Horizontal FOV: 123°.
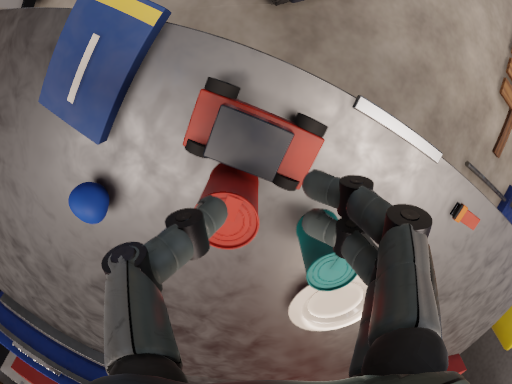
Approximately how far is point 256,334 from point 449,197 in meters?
0.455

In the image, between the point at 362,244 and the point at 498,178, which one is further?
the point at 498,178

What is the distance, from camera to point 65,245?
1.154 feet

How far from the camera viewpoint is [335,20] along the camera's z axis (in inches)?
33.62

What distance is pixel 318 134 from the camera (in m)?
0.231

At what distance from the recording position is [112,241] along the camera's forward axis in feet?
1.116

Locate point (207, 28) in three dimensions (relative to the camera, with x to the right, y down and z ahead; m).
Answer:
(-0.217, -0.732, 0.883)

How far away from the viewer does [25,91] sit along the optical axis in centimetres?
22.4

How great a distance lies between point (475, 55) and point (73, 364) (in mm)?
2721

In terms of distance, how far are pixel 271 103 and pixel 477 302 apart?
2.772ft

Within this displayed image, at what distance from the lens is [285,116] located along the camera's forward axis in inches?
10.12

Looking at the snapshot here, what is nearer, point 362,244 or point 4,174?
point 362,244

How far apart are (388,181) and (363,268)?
0.247 m

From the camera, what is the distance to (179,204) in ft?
1.008

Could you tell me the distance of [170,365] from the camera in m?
0.045

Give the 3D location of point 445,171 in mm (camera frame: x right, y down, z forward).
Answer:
(287, -31, 281)

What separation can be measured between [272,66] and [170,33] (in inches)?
4.78

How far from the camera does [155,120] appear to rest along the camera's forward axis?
25.8cm

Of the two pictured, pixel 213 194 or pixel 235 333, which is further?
pixel 235 333

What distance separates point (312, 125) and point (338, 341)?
0.511 m

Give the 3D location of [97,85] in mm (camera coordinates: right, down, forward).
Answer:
(-183, -123, 215)

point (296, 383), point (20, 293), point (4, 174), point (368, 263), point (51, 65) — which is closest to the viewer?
point (296, 383)

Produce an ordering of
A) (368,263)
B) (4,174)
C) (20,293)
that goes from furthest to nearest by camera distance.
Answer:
(20,293) → (4,174) → (368,263)
